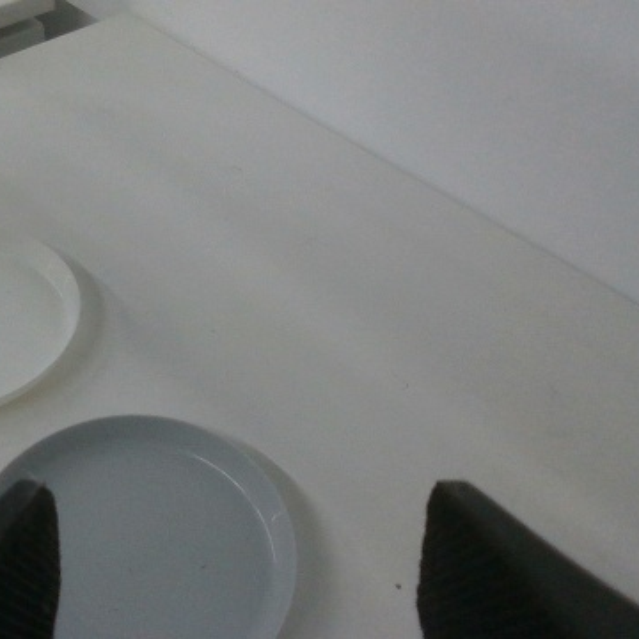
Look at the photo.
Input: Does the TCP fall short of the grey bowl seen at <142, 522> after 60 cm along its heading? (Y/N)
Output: N
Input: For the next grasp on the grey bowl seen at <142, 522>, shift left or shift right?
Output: left
